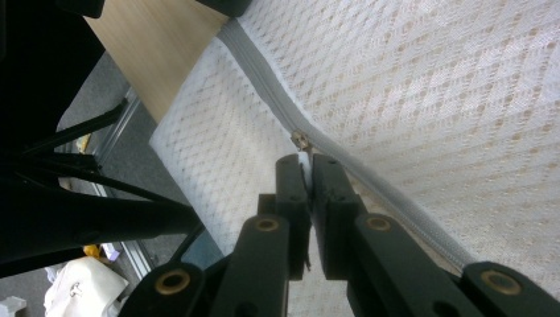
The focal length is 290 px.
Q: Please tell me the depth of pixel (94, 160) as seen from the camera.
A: 126.5cm.
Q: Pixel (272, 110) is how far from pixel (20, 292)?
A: 224.1cm.
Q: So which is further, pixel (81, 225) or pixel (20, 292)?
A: Pixel (20, 292).
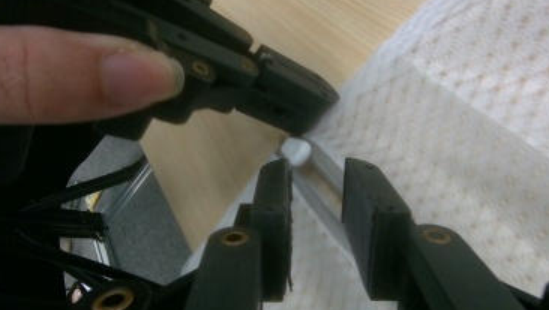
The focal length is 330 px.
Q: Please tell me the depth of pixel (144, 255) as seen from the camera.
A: 115.2cm.
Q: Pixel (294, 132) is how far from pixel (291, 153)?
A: 0.9cm.
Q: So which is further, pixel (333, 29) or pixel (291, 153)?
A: Pixel (333, 29).
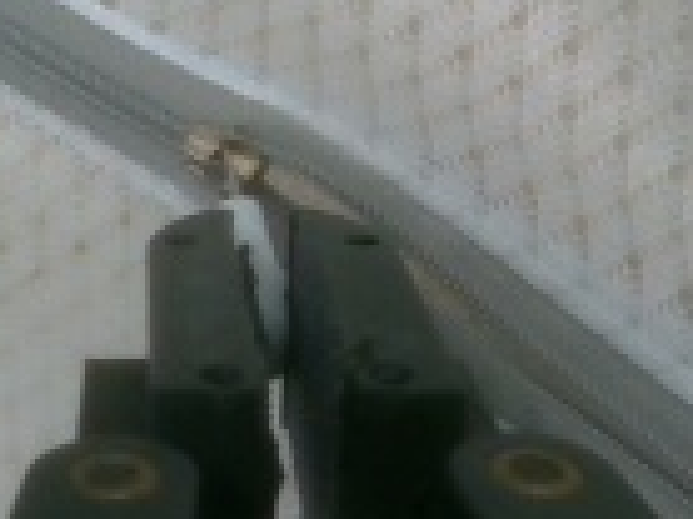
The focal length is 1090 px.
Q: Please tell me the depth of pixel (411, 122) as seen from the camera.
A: 15.7cm.
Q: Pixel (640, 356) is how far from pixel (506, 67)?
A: 4.2cm.
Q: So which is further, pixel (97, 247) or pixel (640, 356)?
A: Pixel (97, 247).
